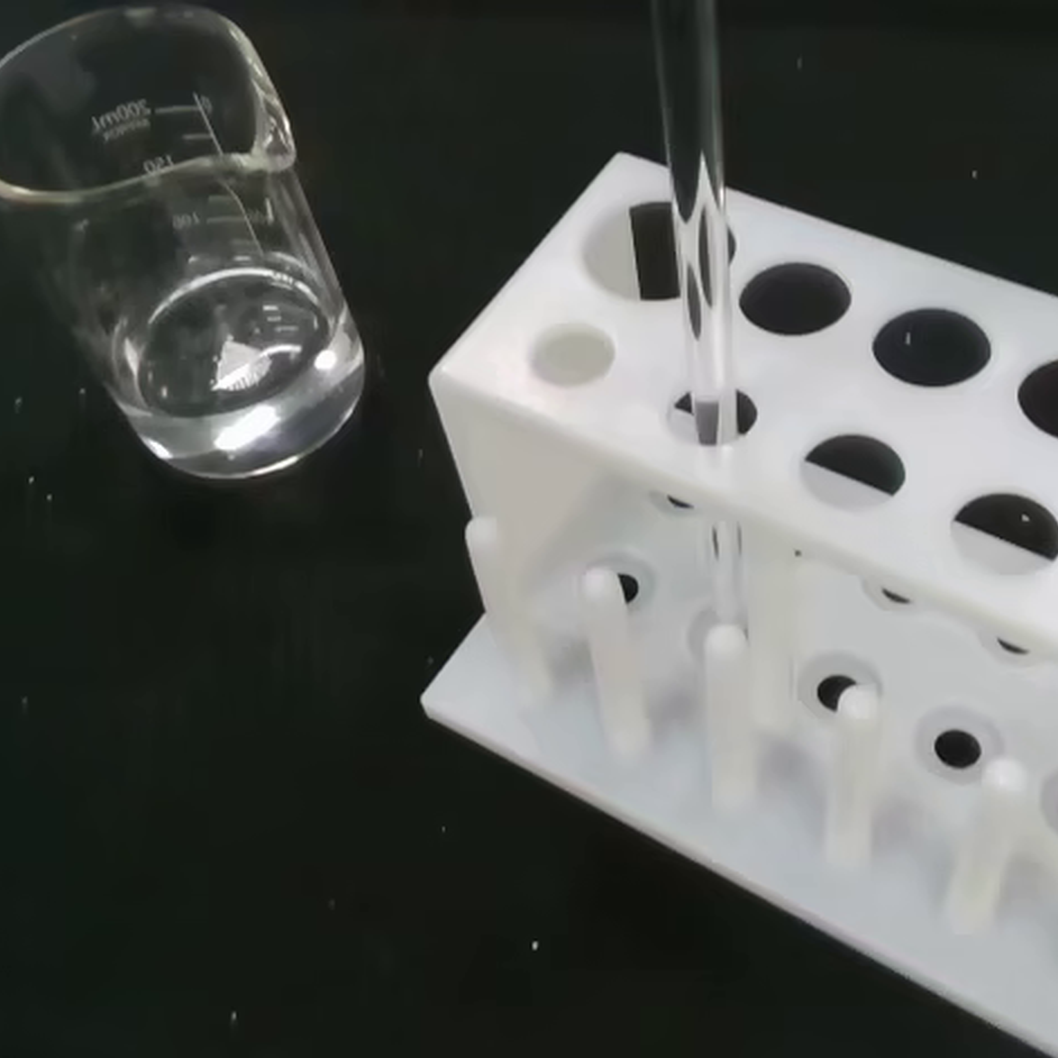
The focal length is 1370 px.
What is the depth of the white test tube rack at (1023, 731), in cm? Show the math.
Physical size ≈ 13.3 cm
Edge pixels: (827, 930), (1037, 292)
Apparent size = √((1037 − 827)² + (930 − 292)²) = 672 px
Distance from the camera = focal length × physical size ÷ apparent size = 1370 × 13.3 ÷ 672 = 27.1 cm
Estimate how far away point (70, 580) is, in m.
0.35
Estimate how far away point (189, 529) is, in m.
0.36
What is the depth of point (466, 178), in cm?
42.4
